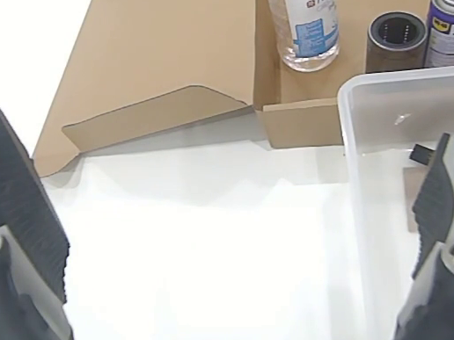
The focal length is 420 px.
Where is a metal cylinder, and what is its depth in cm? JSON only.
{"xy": [395, 41], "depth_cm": 40.1}
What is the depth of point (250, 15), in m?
0.435
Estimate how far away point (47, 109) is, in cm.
51.9
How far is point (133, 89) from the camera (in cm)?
45.6
